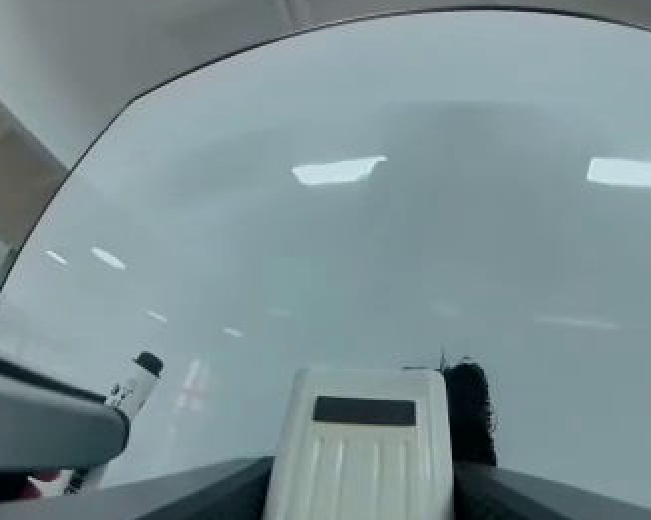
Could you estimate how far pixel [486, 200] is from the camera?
17.1 cm.
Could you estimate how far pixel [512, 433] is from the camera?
9.7 cm.
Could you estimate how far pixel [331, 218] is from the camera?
20.9 cm.
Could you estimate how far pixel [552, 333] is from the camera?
11.4 cm.
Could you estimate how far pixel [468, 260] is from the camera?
15.3 cm.
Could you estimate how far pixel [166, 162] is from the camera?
38.8 cm.
